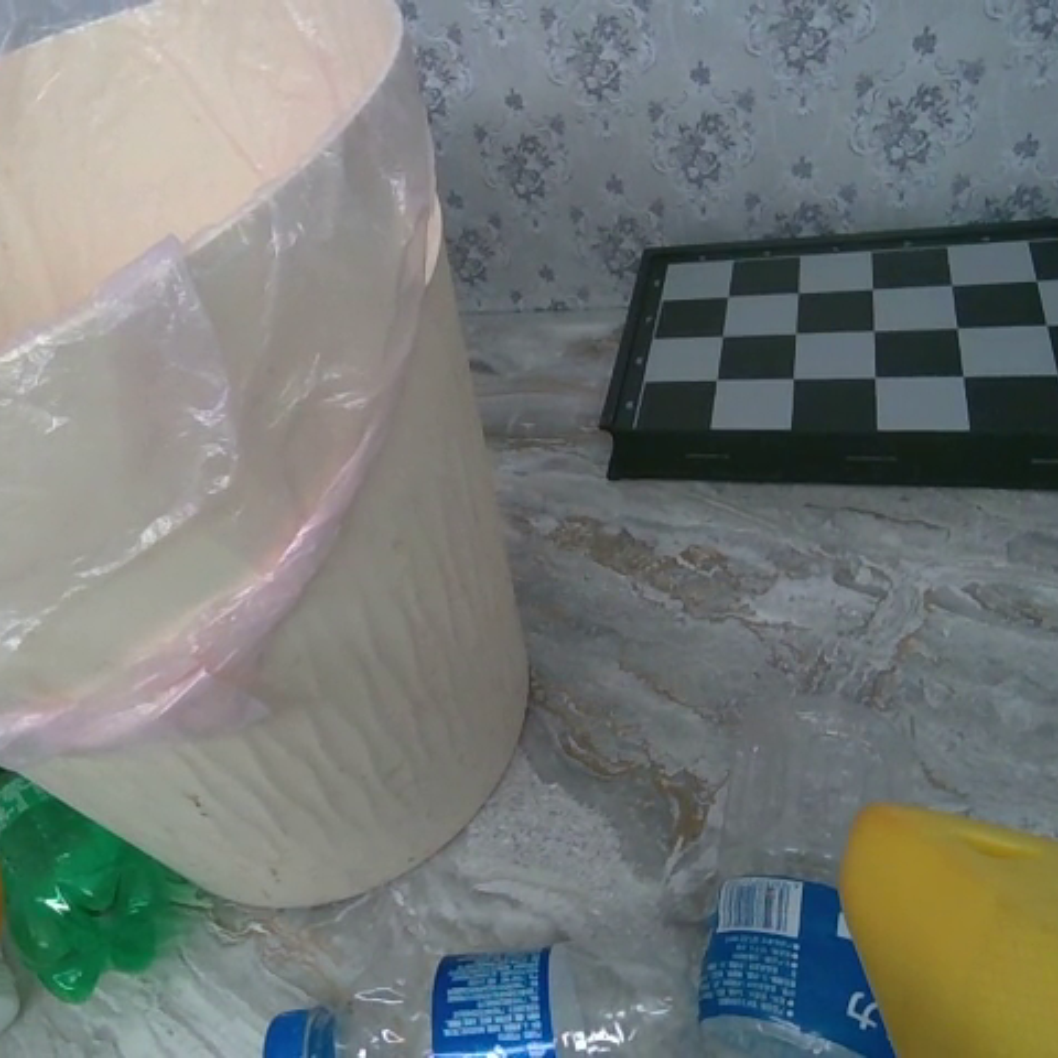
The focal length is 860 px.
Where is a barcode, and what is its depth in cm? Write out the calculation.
Position in the image: (757, 904)
Endpoints: (719, 902), (798, 909)
Apparent size = sqrt((798 - 719)^2 + (909 - 902)^2) = 79 px
True size: about 2.6 cm
Depth = focal length * true size / apparent size = 860 * 2.6 / 79 = 28.3 cm
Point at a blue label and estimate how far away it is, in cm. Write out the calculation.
Position in the image: (488, 997)
Endpoints: (433, 1003), (547, 1003)
Apparent size = 547 - 433 = 114 px
True size: about 3.9 cm
Depth = focal length * true size / apparent size = 860 * 3.9 / 114 = 29.4 cm
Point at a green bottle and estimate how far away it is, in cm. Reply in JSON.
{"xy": [95, 904], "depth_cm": 35.3}
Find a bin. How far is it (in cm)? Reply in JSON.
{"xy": [115, 494], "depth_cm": 17.7}
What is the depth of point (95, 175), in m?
0.374
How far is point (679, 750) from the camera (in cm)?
38.6
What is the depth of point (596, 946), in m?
0.340
